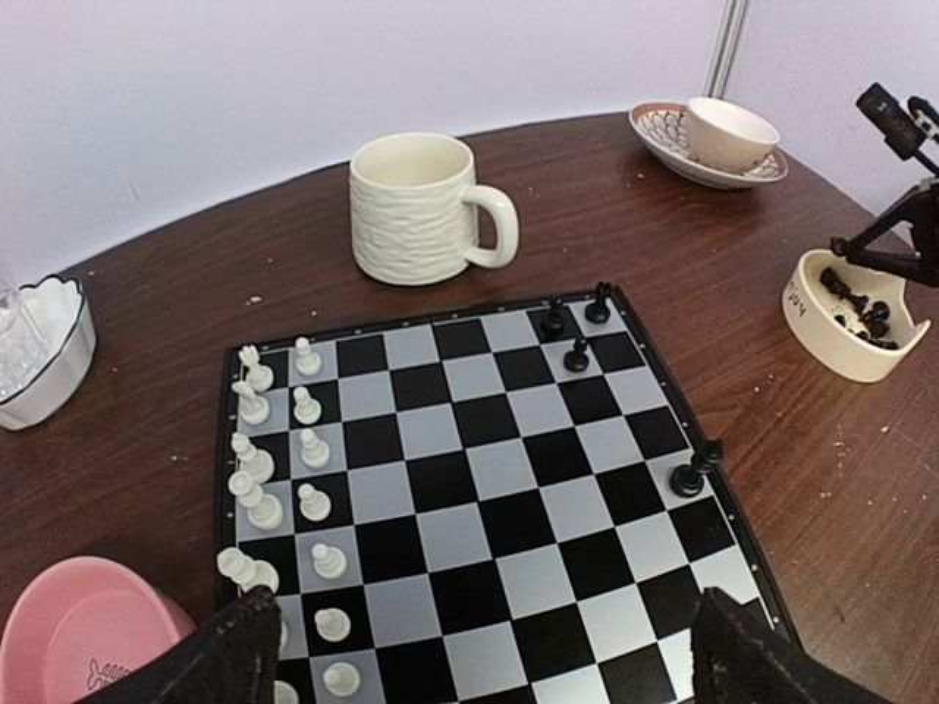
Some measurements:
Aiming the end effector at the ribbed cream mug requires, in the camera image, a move up.
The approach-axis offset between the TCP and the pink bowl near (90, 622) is 46 mm.
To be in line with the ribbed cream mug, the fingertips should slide 48 mm left.
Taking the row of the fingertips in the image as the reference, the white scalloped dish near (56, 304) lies above it.
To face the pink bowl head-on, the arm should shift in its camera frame down.
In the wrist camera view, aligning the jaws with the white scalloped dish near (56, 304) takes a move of 364 mm left and 8 mm up.
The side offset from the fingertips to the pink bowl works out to 216 mm left.
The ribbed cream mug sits 308 mm from the camera.
